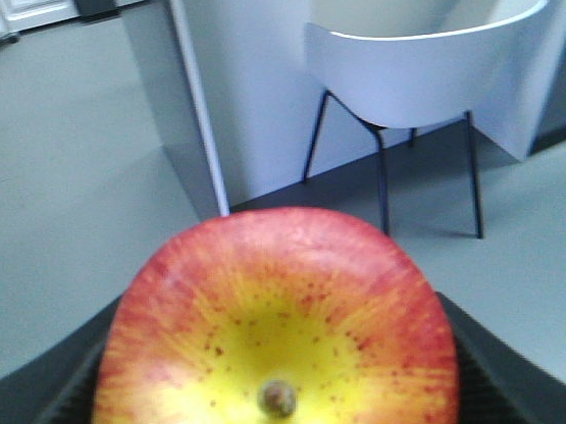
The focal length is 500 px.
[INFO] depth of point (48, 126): 7.2 ft
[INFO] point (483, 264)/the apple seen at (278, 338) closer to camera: the apple seen at (278, 338)
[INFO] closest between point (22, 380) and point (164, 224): point (22, 380)
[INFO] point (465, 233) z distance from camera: 5.4 ft
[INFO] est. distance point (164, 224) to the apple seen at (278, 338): 5.6 ft
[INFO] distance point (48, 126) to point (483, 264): 6.1 ft
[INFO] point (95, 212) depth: 6.0 ft
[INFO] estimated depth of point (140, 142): 6.9 ft
